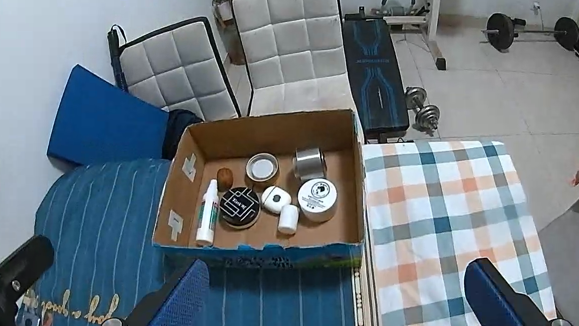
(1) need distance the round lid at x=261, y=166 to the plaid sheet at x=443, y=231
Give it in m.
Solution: 0.349 m or so.
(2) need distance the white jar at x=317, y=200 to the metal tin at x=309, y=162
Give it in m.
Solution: 0.066 m or so.
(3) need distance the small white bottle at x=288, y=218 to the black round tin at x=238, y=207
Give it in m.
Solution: 0.093 m or so.
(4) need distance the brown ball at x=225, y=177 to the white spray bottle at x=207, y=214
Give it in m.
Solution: 0.084 m or so.
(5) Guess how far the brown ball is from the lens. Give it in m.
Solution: About 0.563 m.
